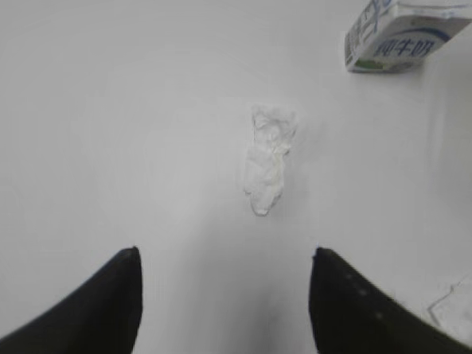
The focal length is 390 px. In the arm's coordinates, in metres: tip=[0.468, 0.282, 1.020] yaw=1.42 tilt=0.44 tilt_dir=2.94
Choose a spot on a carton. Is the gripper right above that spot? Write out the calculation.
Carton: at (399, 34)
Where the gripper would land: (213, 225)
Gap right in the picture: about 0.145 m
Gap up in the picture: about 0.156 m
Picture right, in the arm's axes = (cos(yaw), sin(yaw)) = (cos(1.42), sin(1.42)) = (0.150, 0.989)
Picture up, in the arm's axes = (-sin(yaw), cos(yaw)) = (-0.989, 0.150)
Move = gap right * picture right + gap up * picture up = 0.145 * (0.150, 0.989) + 0.156 * (-0.989, 0.150) = (-0.133, 0.167) m
New position = tip + move = (0.468, 0.282) + (-0.133, 0.167) = (0.335, 0.449) m
Distance to move = sqrt((-0.133)^2 + 0.167^2) = 0.213 m
Lined up (within 0.02 m)? 0.213 >= 0.02, so no
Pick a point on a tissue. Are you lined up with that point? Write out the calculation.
Tissue: at (267, 158)
Where the gripper would land: (213, 225)
Gap right in the picture: about 0.048 m
Gap up in the picture: about 0.060 m
Picture right, in the arm's axes = (cos(yaw), sin(yaw)) = (cos(1.42), sin(1.42)) = (0.150, 0.989)
Picture up, in the arm's axes = (-sin(yaw), cos(yaw)) = (-0.989, 0.150)
Move = gap right * picture right + gap up * picture up = 0.048 * (0.150, 0.989) + 0.060 * (-0.989, 0.150) = (-0.052, 0.056) m
New position = tip + move = (0.468, 0.282) + (-0.052, 0.056) = (0.416, 0.338) m
Distance to move = sqrt((-0.052)^2 + 0.056^2) = 0.076 m
Lined up (within 0.02 m)? 0.076 >= 0.02, so no
